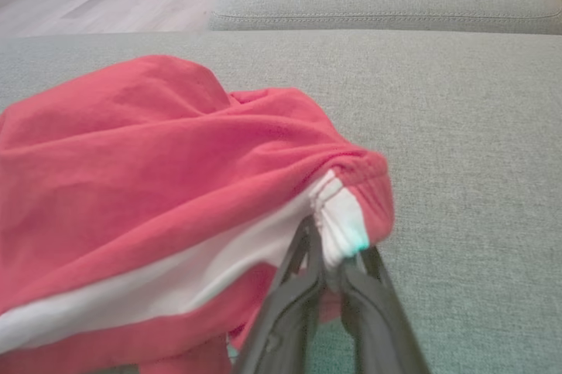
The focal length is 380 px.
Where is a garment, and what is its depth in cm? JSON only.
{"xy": [125, 195], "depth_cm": 13.1}
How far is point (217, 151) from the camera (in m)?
0.131
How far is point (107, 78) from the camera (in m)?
0.161
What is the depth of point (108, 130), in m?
0.138
